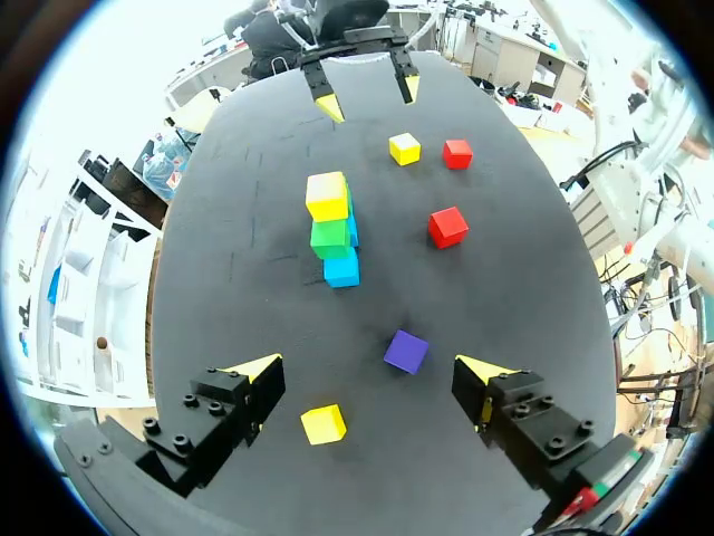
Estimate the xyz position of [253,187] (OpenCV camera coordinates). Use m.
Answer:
(-0.172, -0.130, 0.309)

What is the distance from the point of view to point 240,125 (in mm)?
388

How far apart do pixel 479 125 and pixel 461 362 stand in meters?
0.404

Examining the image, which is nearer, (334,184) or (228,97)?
(334,184)

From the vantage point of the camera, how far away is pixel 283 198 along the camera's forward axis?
294 millimetres

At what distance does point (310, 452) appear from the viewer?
18.8 centimetres

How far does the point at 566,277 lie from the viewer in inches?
8.73

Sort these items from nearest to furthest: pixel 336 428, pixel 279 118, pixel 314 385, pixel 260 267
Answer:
pixel 336 428 → pixel 314 385 → pixel 260 267 → pixel 279 118

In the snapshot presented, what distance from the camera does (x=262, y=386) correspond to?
0.255 feet

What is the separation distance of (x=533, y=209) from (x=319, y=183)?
280 millimetres

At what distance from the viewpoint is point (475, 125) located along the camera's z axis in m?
0.319

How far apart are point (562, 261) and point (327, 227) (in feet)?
0.960

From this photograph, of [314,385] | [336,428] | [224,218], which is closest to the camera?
[336,428]

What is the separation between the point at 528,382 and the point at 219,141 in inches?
23.35

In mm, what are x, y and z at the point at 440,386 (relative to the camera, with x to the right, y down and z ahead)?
(71, 111, 203)

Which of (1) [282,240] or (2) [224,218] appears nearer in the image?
(1) [282,240]

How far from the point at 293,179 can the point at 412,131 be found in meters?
0.198

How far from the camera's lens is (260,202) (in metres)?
0.297

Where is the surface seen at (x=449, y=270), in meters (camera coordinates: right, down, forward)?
(0.087, -0.002, 0.241)

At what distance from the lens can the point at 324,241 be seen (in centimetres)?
19.8

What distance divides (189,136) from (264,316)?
1777 millimetres

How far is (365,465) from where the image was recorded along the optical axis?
18.0cm

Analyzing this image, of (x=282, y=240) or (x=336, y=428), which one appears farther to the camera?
(x=282, y=240)
